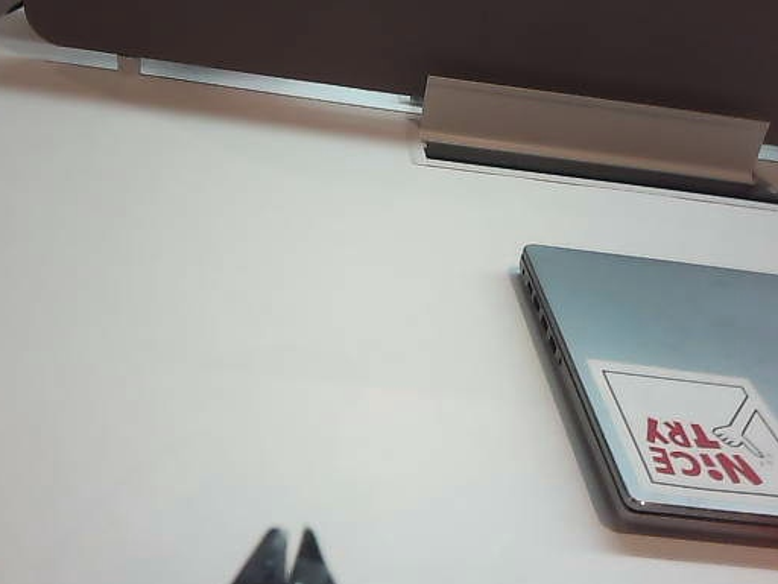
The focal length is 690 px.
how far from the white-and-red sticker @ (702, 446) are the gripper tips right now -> 29.5 cm
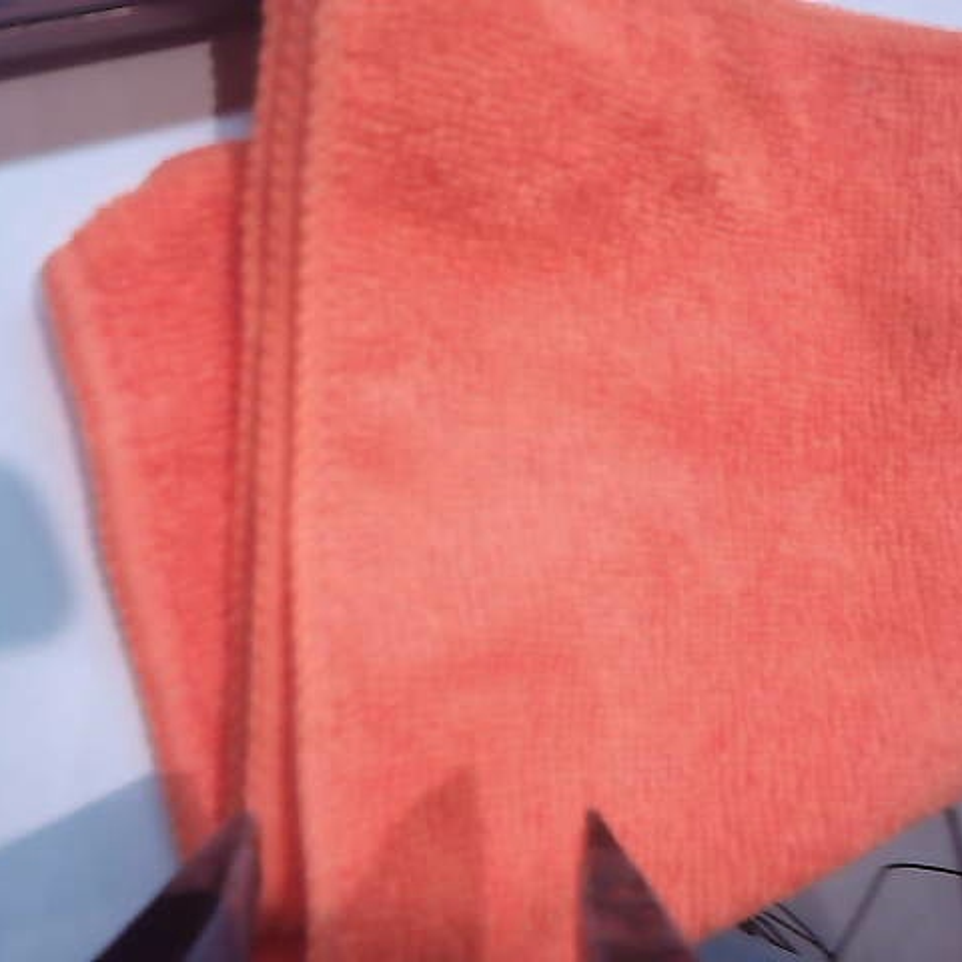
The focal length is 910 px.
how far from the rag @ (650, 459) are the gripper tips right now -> 7.5 cm
